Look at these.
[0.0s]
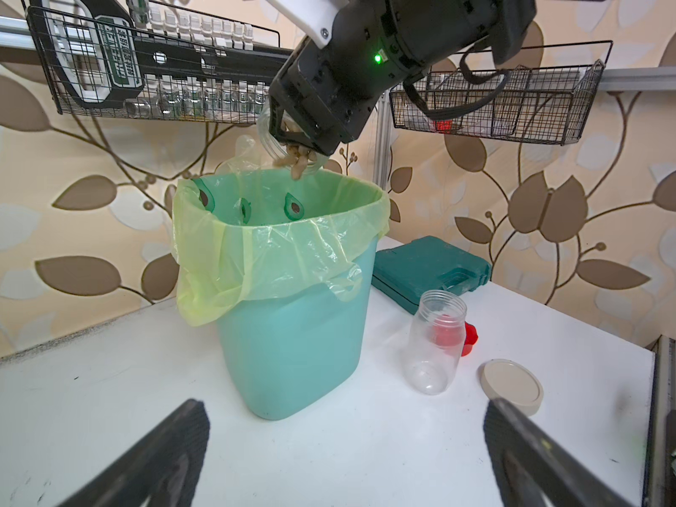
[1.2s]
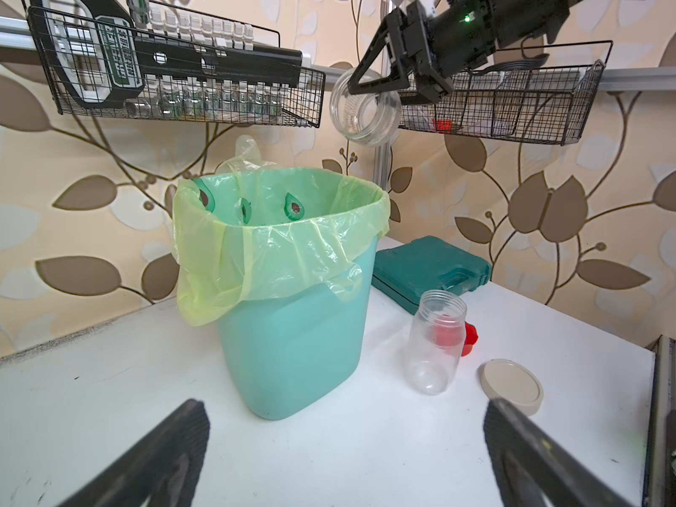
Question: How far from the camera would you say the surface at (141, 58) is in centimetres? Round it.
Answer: 36

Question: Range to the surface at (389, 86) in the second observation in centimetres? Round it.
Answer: 33

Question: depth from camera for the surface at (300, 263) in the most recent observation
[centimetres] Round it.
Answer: 25

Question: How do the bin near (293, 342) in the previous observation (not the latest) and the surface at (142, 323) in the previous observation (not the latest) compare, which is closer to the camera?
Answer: bin near (293, 342) in the previous observation (not the latest)

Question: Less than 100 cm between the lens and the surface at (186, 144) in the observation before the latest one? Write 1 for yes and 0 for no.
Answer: 1

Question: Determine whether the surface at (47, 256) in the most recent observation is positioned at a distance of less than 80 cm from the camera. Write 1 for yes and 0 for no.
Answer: 1

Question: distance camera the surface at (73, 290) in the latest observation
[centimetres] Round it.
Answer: 51

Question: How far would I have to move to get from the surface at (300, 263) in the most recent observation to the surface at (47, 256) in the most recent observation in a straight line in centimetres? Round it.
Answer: 49

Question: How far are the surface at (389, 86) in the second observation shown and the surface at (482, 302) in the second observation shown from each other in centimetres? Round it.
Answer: 46

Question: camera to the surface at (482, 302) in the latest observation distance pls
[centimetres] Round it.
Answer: 60

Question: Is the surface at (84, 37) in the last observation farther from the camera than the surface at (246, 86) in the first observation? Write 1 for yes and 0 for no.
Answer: 0

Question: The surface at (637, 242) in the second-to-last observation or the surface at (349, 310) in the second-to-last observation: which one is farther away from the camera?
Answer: surface at (637, 242) in the second-to-last observation

